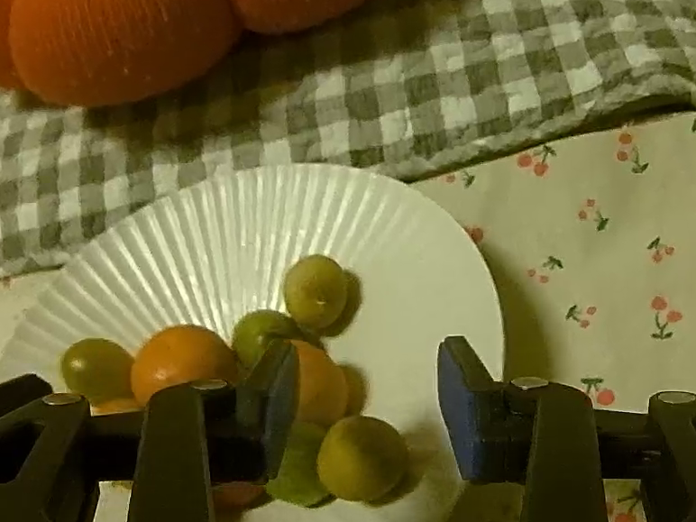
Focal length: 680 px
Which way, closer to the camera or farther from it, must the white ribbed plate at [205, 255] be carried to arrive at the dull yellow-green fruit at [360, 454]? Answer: Closer.
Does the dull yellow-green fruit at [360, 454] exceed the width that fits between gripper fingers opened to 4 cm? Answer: No.
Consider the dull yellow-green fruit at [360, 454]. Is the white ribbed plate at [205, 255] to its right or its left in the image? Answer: Left.
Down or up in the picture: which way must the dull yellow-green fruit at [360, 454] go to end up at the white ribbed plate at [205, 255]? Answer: Up.
